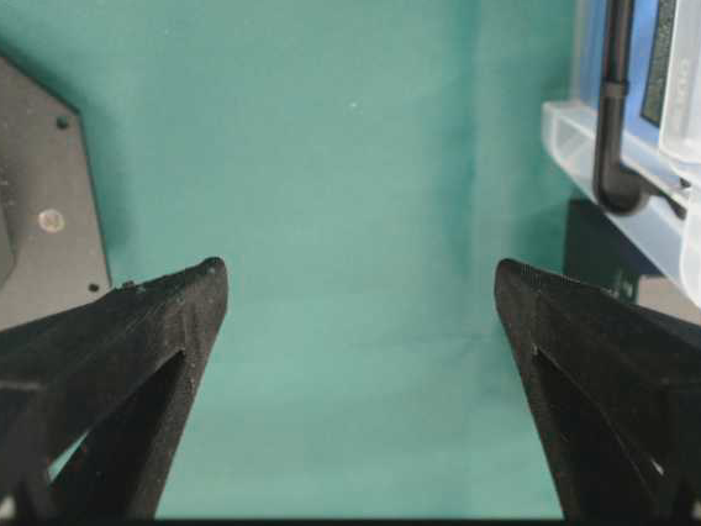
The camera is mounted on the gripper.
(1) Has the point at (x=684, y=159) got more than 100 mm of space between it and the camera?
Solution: yes
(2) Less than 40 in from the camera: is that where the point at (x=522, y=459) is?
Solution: yes
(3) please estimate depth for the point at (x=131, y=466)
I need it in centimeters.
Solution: 12.9 cm
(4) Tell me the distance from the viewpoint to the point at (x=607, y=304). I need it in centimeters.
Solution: 12.7 cm
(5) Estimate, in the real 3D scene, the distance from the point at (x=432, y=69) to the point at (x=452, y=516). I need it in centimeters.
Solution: 26.7 cm
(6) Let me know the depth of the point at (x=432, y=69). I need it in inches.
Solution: 13.9 in
